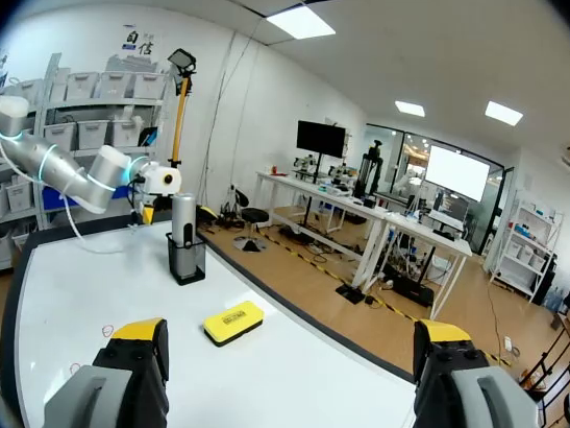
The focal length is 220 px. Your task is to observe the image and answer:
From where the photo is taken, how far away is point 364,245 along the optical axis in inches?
117.35

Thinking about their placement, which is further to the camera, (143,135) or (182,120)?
(182,120)

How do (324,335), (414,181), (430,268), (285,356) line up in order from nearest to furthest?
(285,356), (324,335), (430,268), (414,181)

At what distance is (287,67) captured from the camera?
3020 millimetres

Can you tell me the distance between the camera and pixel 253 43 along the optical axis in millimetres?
2450

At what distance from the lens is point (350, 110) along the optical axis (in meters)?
4.71

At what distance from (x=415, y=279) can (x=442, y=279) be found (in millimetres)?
375

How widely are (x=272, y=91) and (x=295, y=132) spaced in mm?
857

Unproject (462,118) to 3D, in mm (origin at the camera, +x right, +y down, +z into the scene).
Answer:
(3413, -1947, 2943)

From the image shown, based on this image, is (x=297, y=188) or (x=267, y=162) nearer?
(x=297, y=188)

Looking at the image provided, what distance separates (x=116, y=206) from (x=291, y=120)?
2.91 metres

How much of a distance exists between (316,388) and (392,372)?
0.15m

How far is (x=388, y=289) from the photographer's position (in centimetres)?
194.4

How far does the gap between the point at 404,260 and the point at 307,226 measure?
143.0 cm

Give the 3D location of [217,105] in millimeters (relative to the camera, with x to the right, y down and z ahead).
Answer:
(-859, -1376, 2461)

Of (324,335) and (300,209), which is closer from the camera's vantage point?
(324,335)

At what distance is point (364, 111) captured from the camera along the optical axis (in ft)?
16.83

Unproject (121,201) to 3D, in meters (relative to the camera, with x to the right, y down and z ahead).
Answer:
(-1.453, -0.132, 1.558)

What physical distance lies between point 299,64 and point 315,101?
813 mm

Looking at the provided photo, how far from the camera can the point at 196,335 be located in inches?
12.33

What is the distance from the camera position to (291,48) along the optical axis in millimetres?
2690

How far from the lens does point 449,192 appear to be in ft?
5.36

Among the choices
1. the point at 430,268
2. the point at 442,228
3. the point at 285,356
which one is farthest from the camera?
the point at 430,268
